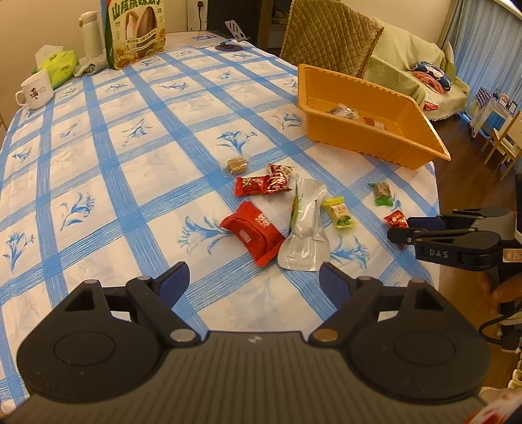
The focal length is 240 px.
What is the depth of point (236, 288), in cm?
22.0
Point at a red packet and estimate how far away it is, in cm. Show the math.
Position in the image: (249, 222)
Edges: (235, 212), (275, 255)
Span in pixels = √((275 - 235)² + (255 - 212)²) = 59 px
True span ≈ 5.9 cm
Distance = focal length × true span / span in pixels = 240 × 5.9 / 59 = 24.0 cm
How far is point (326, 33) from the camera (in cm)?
80.2
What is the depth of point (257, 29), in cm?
103.3
